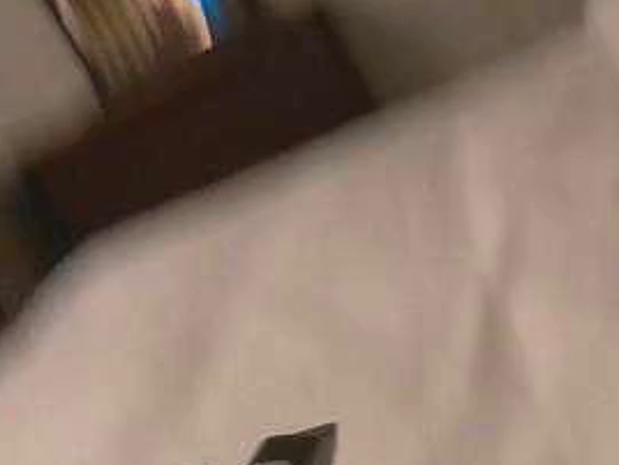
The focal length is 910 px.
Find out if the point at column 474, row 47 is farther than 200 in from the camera Nope.
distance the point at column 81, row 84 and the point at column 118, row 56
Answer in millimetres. 176 mm.
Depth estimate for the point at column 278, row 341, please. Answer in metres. 0.683 m.
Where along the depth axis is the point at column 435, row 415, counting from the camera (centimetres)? 50.5 cm.
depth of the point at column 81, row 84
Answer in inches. 129.1 in.
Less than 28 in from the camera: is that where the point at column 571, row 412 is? Yep.
